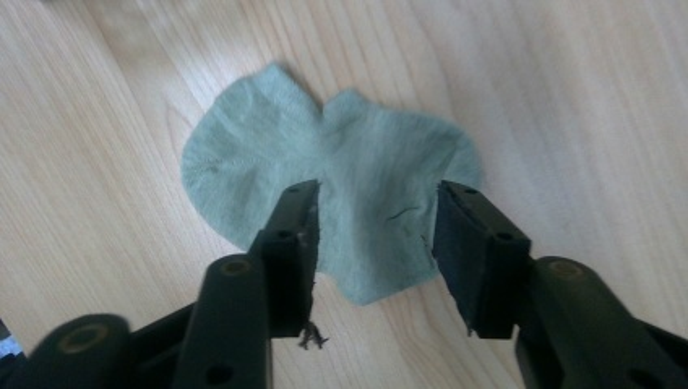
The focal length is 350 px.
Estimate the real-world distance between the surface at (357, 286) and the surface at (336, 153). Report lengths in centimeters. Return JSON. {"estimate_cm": 6.1}
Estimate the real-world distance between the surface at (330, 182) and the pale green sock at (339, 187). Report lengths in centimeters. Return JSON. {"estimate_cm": 0.5}
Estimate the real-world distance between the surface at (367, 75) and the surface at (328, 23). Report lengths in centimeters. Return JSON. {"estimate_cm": 2.6}
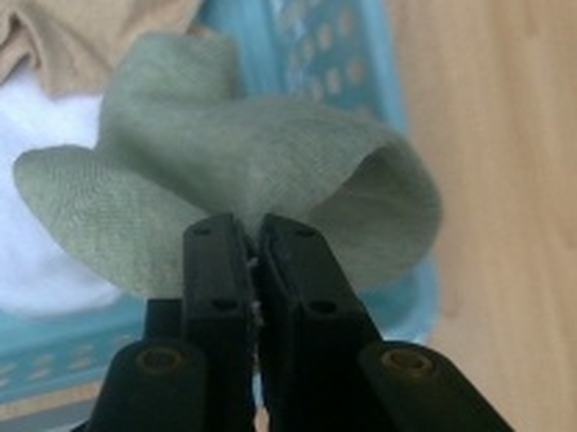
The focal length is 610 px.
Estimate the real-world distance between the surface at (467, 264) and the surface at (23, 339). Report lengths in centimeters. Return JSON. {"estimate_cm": 19.7}
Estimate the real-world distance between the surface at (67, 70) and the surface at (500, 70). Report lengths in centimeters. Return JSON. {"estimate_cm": 19.0}
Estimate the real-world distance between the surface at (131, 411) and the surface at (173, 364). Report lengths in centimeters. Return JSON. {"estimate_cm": 1.0}
